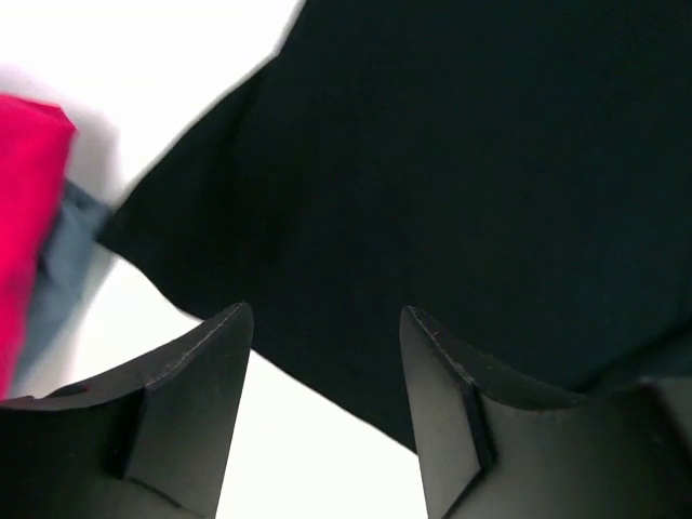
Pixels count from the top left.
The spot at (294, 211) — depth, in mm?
around 244 mm
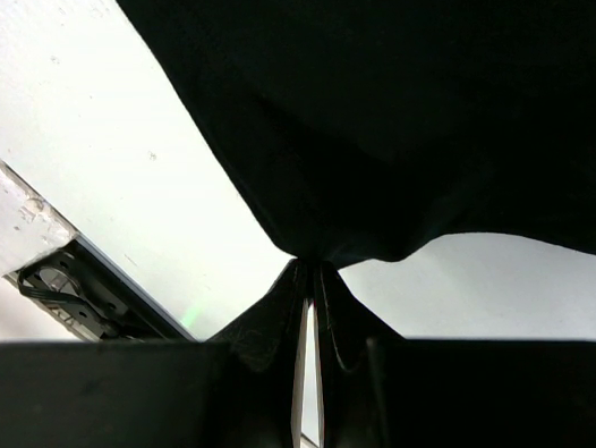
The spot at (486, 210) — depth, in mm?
around 161 mm
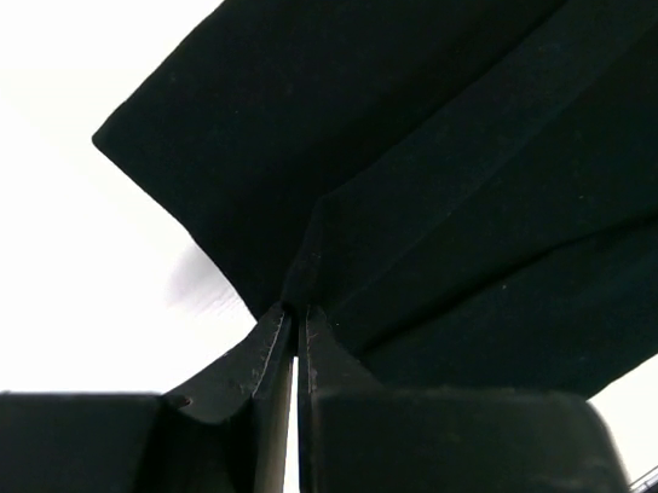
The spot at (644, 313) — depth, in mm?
around 252 mm
